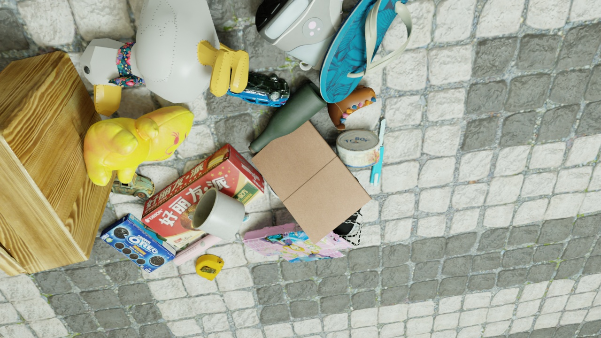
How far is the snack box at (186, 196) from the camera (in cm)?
88.5
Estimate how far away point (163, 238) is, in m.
0.947
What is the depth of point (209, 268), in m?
1.013
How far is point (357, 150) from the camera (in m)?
0.818
